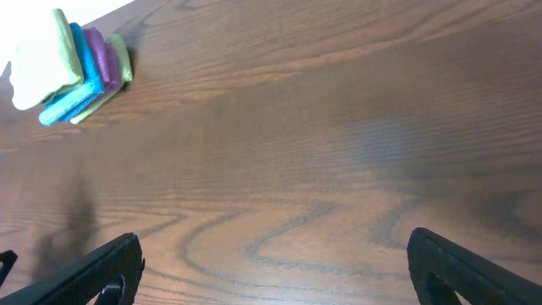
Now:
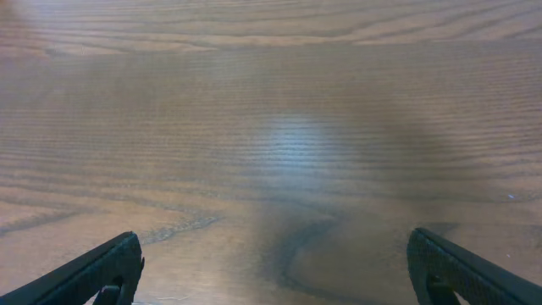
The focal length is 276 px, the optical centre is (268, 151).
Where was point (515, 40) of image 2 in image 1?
out of view
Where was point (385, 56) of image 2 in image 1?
[449, 47]
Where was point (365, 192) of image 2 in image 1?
[442, 174]
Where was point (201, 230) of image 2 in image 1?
[324, 215]
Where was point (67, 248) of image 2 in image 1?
[241, 235]
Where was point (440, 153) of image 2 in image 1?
[509, 132]
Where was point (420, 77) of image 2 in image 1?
[485, 62]
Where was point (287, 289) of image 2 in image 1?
[392, 248]
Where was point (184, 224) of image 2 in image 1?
[311, 213]
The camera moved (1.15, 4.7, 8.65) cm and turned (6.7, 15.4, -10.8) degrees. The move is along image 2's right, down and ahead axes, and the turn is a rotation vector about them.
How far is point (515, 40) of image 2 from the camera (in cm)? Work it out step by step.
Match in image 1: out of view, so can't triangulate
Depth by eye ≈ 25.4 cm
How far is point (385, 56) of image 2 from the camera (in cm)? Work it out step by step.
Match in image 1: (449, 47)
Lens distortion: small
Corrected for the turn = (449, 47) rotated by (-6.7, -15.4, 10.8) degrees = (364, 117)
Disparity in y = 117 - 56 = 61 px
Pixels from centre = 117 - 151 = -34 px
Depth = (focal length * move down - pixels from centre * move ahead) / disparity = (276 * 4.7 - (-34) * 8.65) / 61 = (1297.2 - (-294.1)) / 61 = 1591.3 / 61 = 26.1 cm
